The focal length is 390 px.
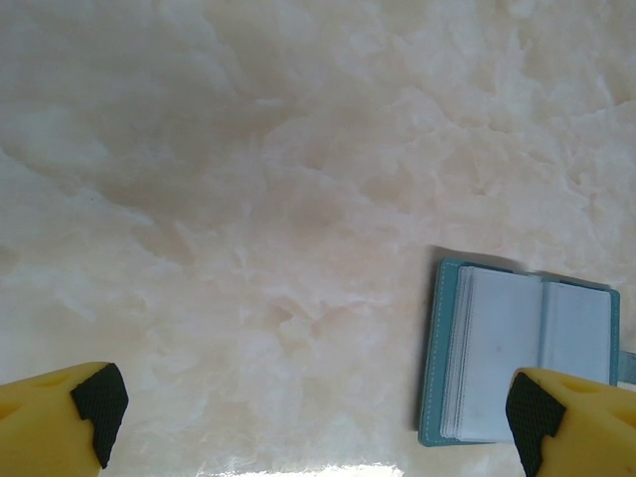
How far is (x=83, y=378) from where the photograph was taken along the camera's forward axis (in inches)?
3.18

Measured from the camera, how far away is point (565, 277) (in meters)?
0.264

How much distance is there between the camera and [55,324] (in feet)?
0.537

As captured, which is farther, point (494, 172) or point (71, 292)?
point (494, 172)

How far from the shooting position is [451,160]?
23.6cm

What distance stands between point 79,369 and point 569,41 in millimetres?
348

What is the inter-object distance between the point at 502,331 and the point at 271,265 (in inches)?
5.46

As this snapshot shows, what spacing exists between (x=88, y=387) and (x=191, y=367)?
0.104 m

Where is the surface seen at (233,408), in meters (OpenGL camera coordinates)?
(-0.038, -0.080, -0.187)

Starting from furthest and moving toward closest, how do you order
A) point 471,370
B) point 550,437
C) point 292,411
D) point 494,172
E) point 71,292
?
1. point 494,172
2. point 471,370
3. point 292,411
4. point 71,292
5. point 550,437

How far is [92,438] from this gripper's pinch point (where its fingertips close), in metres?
0.050

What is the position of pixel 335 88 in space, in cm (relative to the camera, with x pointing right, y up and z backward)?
(1.3, 8.3, -21.3)

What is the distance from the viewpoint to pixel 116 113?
0.176m

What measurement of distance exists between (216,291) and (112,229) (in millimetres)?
54

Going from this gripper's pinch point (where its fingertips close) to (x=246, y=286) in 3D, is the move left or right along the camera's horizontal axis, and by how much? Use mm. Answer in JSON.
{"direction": "left", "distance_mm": 32}

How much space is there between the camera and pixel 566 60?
27.4cm

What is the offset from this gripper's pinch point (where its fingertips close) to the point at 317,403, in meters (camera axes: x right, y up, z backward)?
(0.002, -0.049, -0.107)

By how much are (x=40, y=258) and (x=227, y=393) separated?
0.332 ft

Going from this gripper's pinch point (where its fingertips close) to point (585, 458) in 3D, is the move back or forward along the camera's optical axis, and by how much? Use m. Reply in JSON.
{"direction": "back", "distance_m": 0.025}

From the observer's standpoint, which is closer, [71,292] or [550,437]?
[550,437]

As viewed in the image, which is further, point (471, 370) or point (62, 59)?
point (471, 370)

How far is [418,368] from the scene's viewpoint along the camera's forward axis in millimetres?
222

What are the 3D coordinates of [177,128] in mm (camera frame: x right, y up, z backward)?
(-63, 54, -184)

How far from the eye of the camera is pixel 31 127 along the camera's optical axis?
164 mm

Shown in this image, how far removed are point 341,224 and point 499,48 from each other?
0.540ft

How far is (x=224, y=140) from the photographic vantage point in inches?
7.53

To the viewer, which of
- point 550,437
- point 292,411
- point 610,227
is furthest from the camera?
point 610,227
